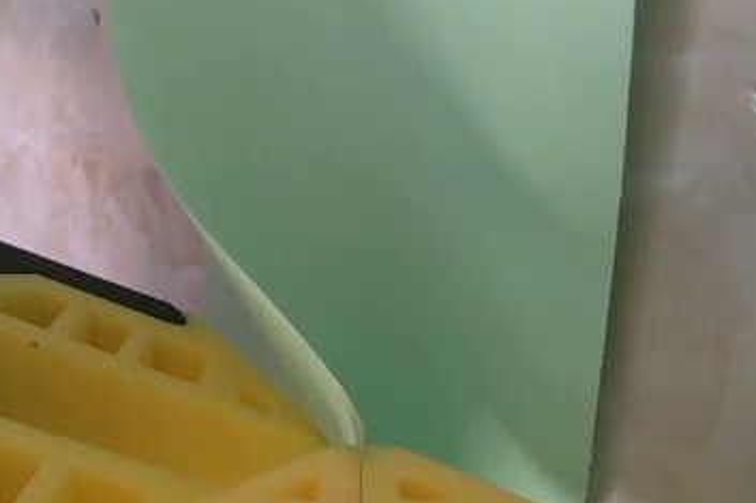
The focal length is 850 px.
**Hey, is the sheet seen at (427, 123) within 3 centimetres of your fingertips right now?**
no

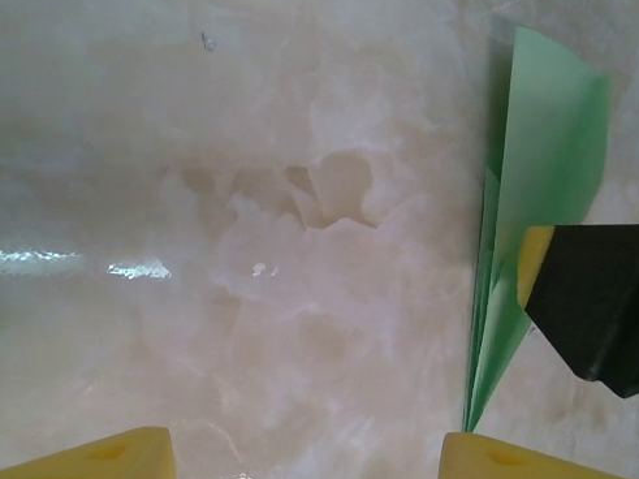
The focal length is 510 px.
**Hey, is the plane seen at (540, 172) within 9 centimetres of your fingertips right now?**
no

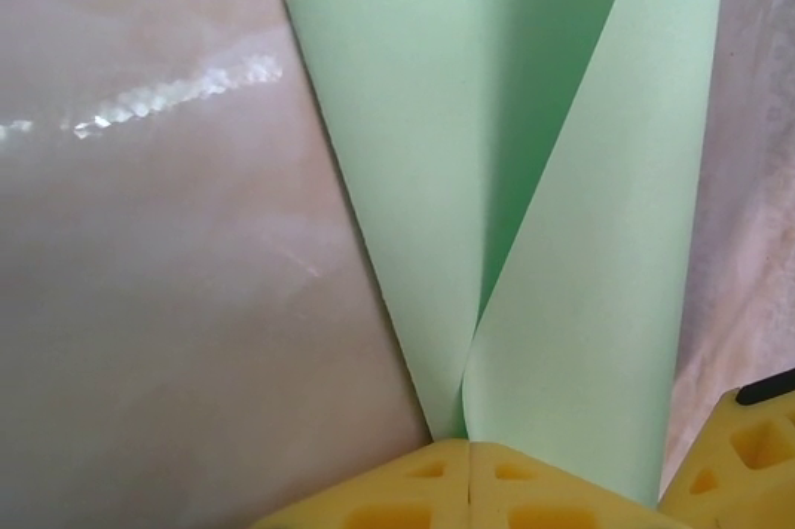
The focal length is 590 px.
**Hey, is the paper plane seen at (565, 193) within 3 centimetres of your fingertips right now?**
no

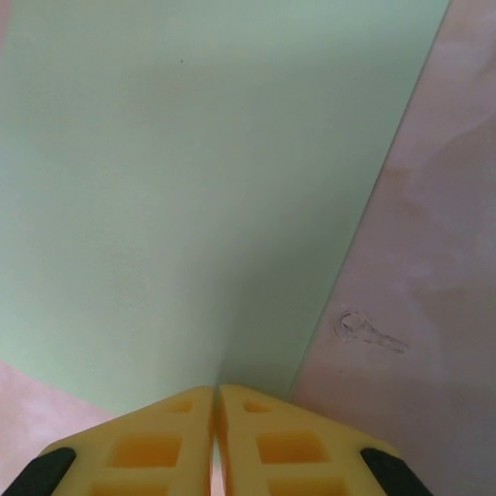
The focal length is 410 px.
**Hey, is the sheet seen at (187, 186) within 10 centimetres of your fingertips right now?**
yes

